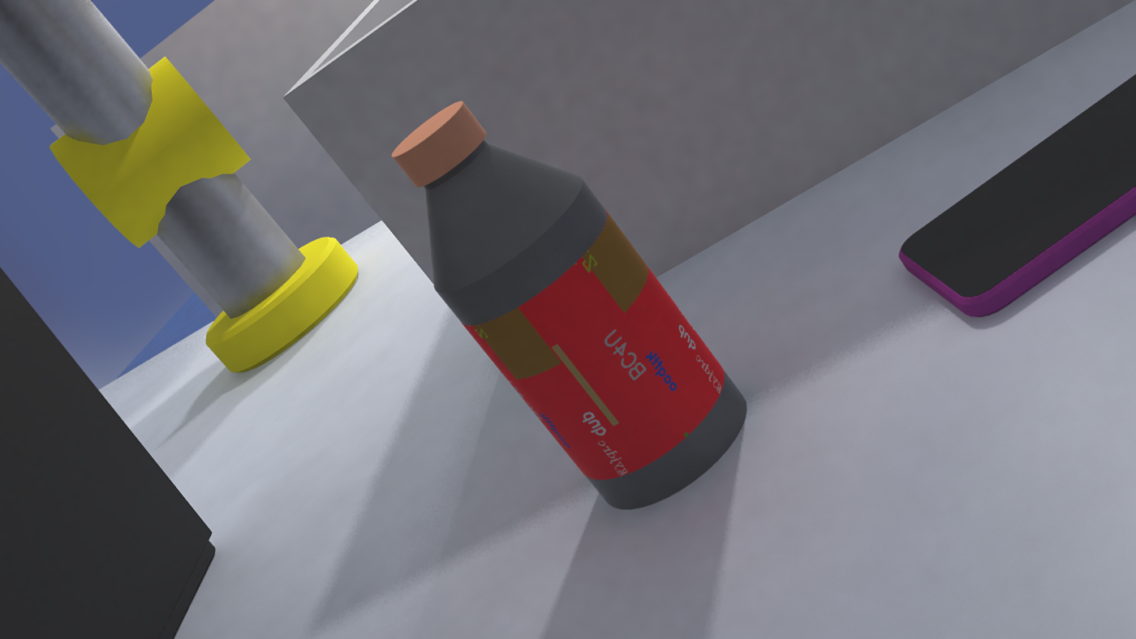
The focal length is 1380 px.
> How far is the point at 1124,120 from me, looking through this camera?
476 mm
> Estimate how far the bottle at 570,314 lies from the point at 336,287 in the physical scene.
602 mm
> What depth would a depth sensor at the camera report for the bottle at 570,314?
454 mm
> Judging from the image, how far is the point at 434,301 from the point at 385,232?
277 mm
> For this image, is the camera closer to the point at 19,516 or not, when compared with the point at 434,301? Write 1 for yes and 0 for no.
1
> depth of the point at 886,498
400 mm
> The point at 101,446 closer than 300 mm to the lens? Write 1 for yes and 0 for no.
0
